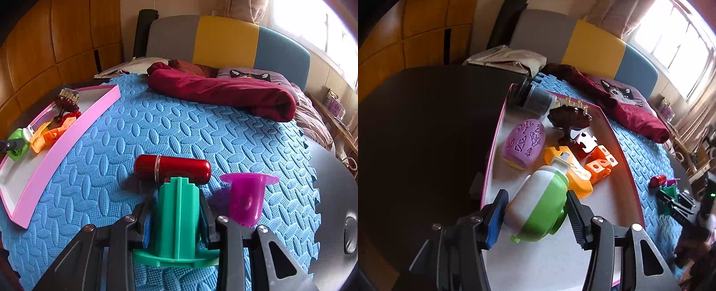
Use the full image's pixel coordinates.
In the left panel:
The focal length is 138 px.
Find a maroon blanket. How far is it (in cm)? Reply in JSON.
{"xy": [223, 94], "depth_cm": 22.2}
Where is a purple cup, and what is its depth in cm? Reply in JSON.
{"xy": [245, 197], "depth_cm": 9.4}
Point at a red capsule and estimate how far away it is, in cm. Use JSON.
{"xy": [172, 167], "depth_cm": 12.1}
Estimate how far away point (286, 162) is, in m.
0.162
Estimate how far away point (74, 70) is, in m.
0.723
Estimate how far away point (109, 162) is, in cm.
15.2
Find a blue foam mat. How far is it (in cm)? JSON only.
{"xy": [156, 125], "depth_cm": 19.8}
